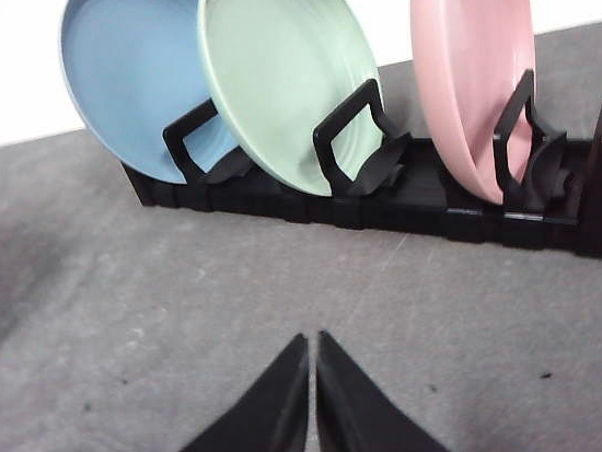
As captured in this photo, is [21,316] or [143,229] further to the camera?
[143,229]

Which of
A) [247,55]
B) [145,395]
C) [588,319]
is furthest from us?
[247,55]

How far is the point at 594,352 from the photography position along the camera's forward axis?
23.7 centimetres

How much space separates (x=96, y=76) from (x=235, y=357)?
0.900ft

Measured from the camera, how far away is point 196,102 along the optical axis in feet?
1.643

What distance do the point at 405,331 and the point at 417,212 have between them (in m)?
0.095

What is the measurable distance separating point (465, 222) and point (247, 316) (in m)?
0.155

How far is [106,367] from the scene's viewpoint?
1.027 feet

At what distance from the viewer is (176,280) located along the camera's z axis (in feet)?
1.230

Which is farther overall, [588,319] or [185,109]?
[185,109]

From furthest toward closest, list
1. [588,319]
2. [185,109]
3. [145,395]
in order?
[185,109] → [145,395] → [588,319]

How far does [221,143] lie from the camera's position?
1.648 feet

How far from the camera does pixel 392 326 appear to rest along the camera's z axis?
0.930 ft

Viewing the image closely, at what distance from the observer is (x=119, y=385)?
0.297 metres

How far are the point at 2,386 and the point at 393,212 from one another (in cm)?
28.3

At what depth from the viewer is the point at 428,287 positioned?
303 mm

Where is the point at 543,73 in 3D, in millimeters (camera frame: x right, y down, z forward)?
(259, -163, 529)

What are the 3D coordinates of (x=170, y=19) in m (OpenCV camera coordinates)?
(-0.126, -0.200, 0.486)

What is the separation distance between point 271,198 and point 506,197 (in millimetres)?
181

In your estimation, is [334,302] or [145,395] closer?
[145,395]

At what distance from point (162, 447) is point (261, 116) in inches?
9.00

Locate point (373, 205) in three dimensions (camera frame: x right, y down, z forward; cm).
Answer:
(5.3, -1.5, 35.7)

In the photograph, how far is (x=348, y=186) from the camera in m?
0.373
